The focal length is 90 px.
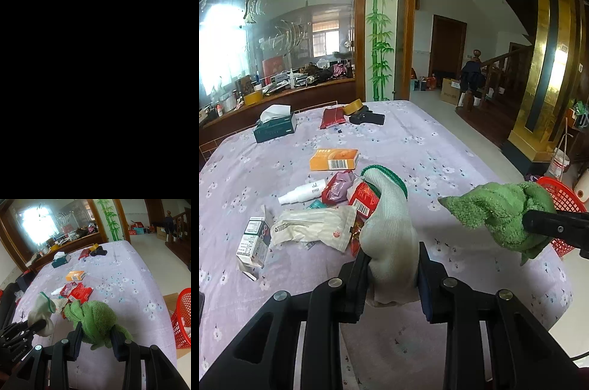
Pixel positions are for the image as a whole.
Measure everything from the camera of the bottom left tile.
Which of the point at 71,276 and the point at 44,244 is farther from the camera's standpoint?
the point at 44,244

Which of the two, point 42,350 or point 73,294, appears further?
point 73,294

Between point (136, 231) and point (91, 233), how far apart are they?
336.1 centimetres

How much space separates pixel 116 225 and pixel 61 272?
2.727 feet

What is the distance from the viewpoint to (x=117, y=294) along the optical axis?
303 millimetres

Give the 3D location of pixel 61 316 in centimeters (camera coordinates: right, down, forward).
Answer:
(-13.2, 8.5, 32.3)

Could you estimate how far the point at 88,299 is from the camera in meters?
0.333

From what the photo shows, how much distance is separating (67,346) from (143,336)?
0.637 ft

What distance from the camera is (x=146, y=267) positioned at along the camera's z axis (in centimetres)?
34.6

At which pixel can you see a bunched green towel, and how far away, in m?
(95, 316), 0.104 m

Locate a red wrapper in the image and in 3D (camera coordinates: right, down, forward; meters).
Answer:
[80, 293], at (-0.057, -0.005, 0.349)

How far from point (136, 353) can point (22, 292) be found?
152.0cm

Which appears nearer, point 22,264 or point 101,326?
point 101,326

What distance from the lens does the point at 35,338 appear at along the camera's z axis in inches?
11.33

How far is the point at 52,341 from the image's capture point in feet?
0.845

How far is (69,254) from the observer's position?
0.741 metres

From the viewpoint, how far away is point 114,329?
9.2 centimetres

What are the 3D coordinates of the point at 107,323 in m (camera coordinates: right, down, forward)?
(0.014, 0.034, 0.099)

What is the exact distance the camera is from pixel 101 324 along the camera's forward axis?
0.097 meters
